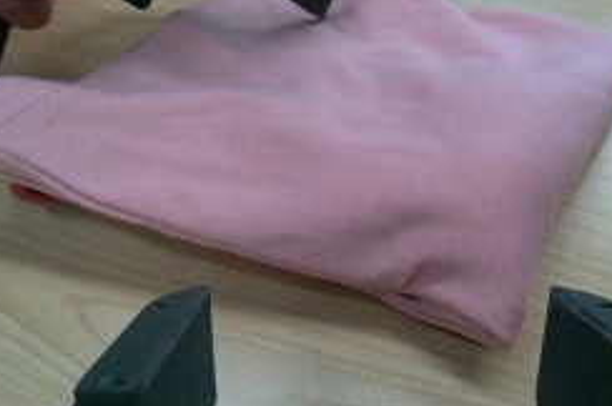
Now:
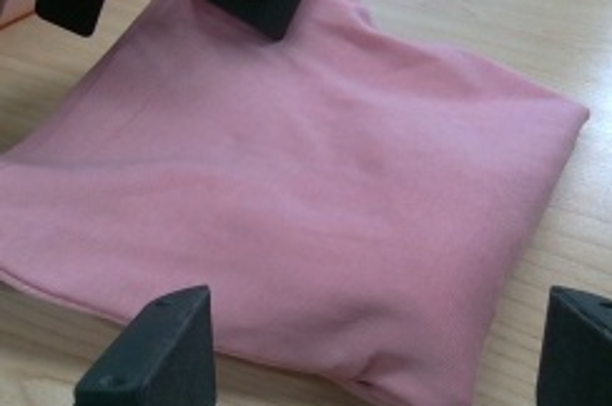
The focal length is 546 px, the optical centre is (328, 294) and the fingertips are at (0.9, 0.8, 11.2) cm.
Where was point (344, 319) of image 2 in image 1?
[390, 225]
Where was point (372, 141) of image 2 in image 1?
[420, 72]
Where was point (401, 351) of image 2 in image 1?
[451, 256]
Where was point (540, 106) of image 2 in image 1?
[596, 43]
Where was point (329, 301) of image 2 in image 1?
[376, 208]
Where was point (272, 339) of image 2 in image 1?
[316, 247]
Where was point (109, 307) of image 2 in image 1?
[156, 216]
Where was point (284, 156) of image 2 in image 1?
[332, 90]
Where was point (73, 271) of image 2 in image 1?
[124, 184]
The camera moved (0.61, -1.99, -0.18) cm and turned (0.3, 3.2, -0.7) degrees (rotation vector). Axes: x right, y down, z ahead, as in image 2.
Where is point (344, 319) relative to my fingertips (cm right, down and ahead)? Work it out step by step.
Match in image 1: (390, 225)
Lens distortion: small
Without the rotation = (390, 225) rotated by (-0.3, -3.2, 0.7) degrees = (360, 229)
Disparity in y = 229 - 319 = -90 px
Pixels from centre = 229 - 294 = -65 px
Depth = (focal length * move down - pixels from centre * move ahead) / disparity = (546 * (-1.99) - (-65) * (-0.18)) / (-90) = (-1086.54 - 11.7) / (-90) = -1098.24 / (-90) = 12.2 cm
Right of the camera = (x - centre x) * depth / focal length = (344 - 328) * 12.2 / 546 = 0.4 cm
Down from the camera = (y - centre y) * depth / focal length = (319 - 294) * 12.2 / 546 = 0.6 cm
Offset = (right, down, depth) - fingertips = (0.4, 0.6, 12.2) - (0.9, 0.8, 11.2) = (-0.5, -0.2, 1.0) cm
Between the fingers? maybe
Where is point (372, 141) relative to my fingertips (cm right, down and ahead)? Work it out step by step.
Match in image 1: (420, 72)
Lens distortion: small
Without the rotation = (420, 72) rotated by (-0.3, -3.2, 0.7) degrees = (391, 78)
Disparity in y = 78 - 141 = -63 px
Pixels from centre = 78 - 294 = -216 px
Depth = (focal length * move down - pixels from centre * move ahead) / disparity = (546 * (-1.99) - (-216) * (-0.18)) / (-63) = (-1086.54 - 38.88) / (-63) = -1125.42 / (-63) = 17.9 cm
Right of the camera = (x - centre x) * depth / focal length = (372 - 328) * 17.9 / 546 = 1.4 cm
Down from the camera = (y - centre y) * depth / focal length = (141 - 294) * 17.9 / 546 = -5.0 cm
Offset = (right, down, depth) - fingertips = (1.4, -5.0, 17.9) - (0.9, 0.8, 11.2) = (0.5, -5.8, 6.7) cm
Between the fingers? no
